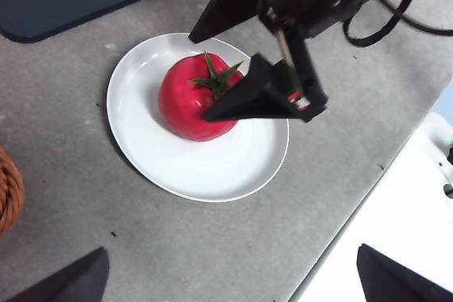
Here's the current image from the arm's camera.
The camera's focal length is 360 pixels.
TCP aim correction toward the tomato	left 4.3 cm, up 1.7 cm
end effector tip to the plate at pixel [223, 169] distance	24.1 cm
the tomato along-axis offset from fingertips	21.6 cm
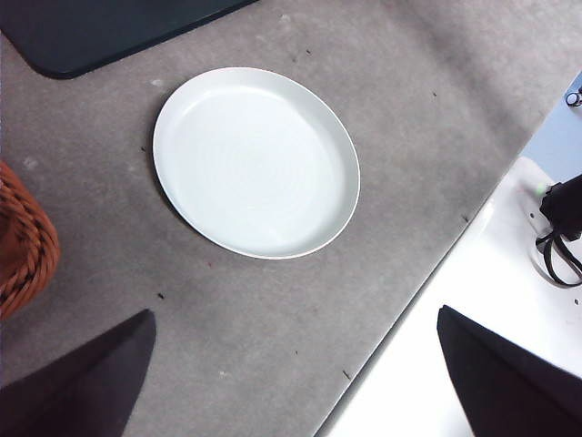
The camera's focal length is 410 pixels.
end effector tip to the plate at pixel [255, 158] distance	26.7 cm
the wicker basket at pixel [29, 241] along-axis offset from fingertips	10.6 cm
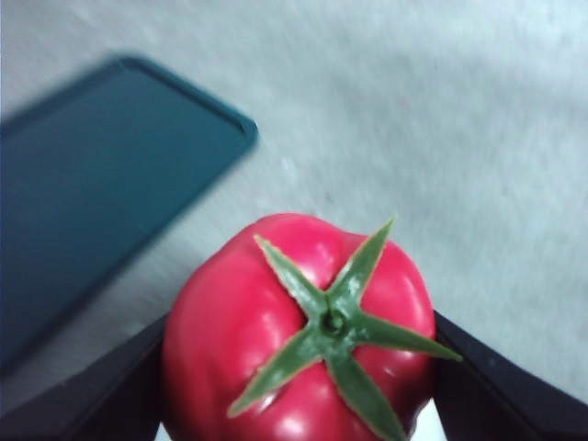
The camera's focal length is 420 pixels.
end effector tip to the tomato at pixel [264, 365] distance	4.3 cm
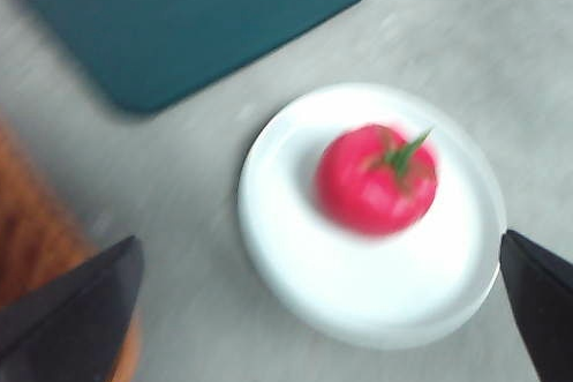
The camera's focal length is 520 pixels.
end effector tip to the tomato distance	20.6 cm
